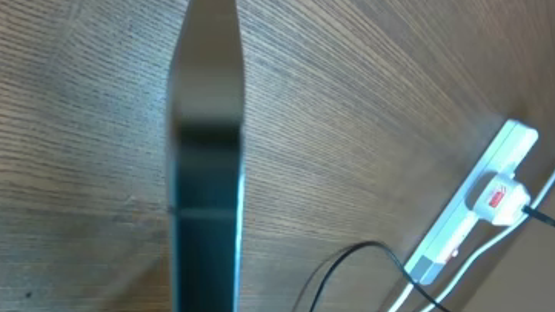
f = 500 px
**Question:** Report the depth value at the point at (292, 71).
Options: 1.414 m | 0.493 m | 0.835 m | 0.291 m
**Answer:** 0.291 m

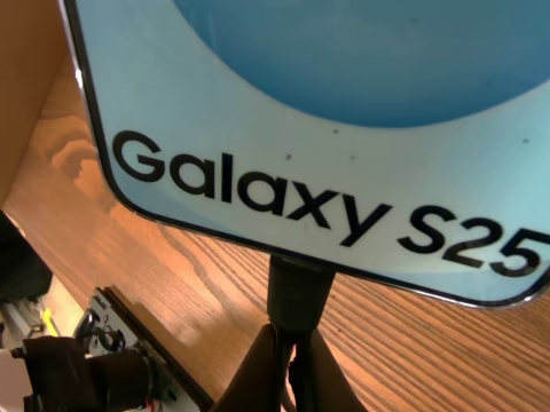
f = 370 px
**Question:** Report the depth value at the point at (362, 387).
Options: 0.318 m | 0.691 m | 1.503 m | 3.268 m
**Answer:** 0.318 m

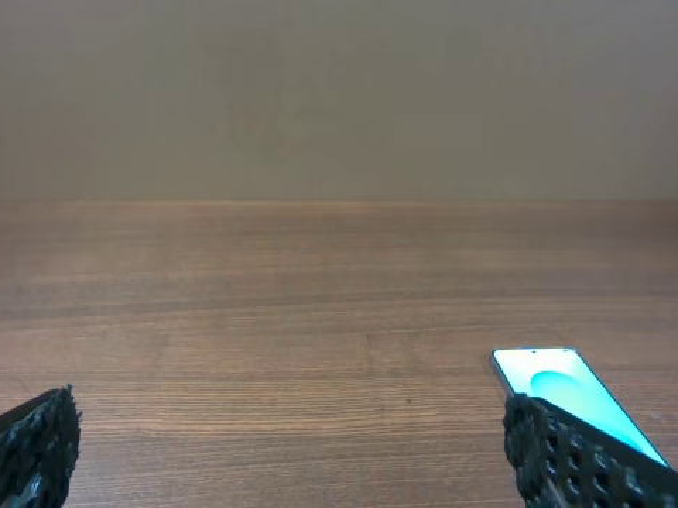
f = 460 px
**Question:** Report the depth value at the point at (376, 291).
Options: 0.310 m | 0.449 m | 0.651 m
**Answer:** 0.449 m

